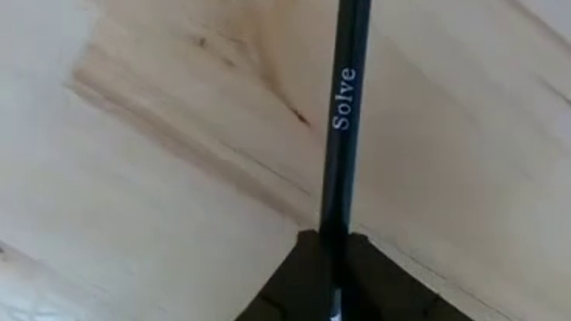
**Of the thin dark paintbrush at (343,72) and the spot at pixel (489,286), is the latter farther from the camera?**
yes

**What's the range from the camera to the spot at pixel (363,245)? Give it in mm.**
98

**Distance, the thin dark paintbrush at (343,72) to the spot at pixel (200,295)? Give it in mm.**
77

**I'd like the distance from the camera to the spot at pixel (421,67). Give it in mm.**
113

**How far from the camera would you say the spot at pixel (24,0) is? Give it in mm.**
114

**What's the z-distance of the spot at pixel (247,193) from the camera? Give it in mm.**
126

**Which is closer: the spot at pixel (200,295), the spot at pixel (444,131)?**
spot at pixel (444,131)

